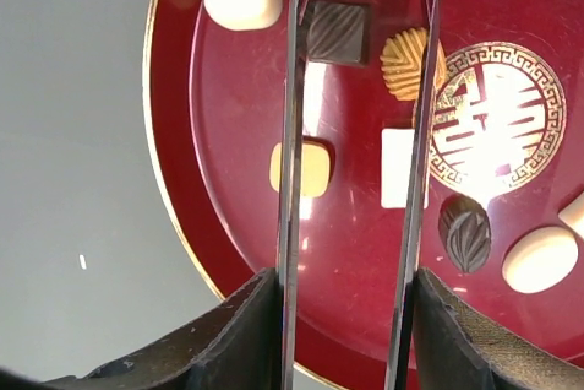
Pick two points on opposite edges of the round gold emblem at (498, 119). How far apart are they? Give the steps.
Physical size ≈ 7.3 cm
Endpoints: (479, 200), (517, 46)
Size in the image = √((517 - 479)² + (200 - 46)²) = 159 px
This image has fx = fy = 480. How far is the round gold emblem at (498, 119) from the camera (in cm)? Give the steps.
Depth = focal length × physical size / size in the image = 480 × 7.3 / 159 = 22.0 cm
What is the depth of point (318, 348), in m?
0.256
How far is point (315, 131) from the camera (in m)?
0.229
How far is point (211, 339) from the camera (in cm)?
8.9
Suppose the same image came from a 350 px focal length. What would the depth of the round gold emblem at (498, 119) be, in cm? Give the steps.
Depth = focal length × physical size / size in the image = 350 × 7.3 / 159 = 16.1 cm
